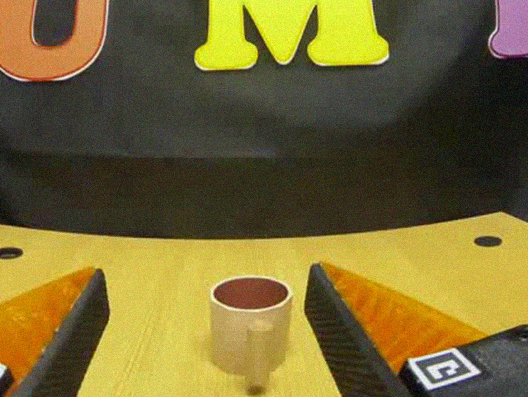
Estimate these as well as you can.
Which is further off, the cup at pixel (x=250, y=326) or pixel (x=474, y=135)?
pixel (x=474, y=135)
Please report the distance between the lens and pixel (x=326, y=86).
I'd say 0.658 meters.
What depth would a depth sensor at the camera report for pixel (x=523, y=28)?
I'd say 0.621 meters.
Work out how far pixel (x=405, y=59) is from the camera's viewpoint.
The depth is 0.651 meters.
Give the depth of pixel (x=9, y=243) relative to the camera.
Somewhere near 0.606 meters.
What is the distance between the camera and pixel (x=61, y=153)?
The camera is 0.658 meters from pixel (x=61, y=153).
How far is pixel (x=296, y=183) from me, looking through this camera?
Around 0.707 meters.
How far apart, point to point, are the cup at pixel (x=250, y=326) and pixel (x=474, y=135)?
It comes to 0.615 meters.
